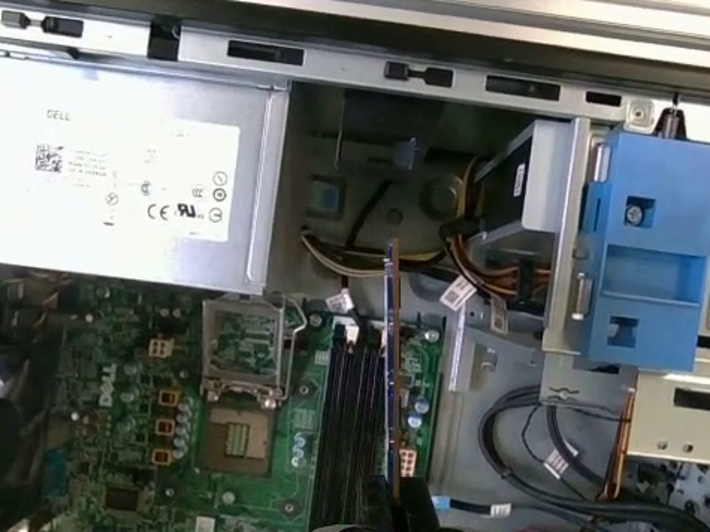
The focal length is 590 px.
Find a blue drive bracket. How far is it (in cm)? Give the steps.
Location: (650, 268)
Opposite edges: (627, 365), (658, 137)
Size in the image = sqrt((658 - 627)**2 + (365 - 137)**2) = 230 px
Real size ~ 8.2 cm
Distance = focal length * real size / size in the image = 590 * 8.2 / 230 = 21.0 cm
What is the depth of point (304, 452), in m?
0.368
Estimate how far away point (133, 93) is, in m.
0.217
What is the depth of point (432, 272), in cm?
35.9
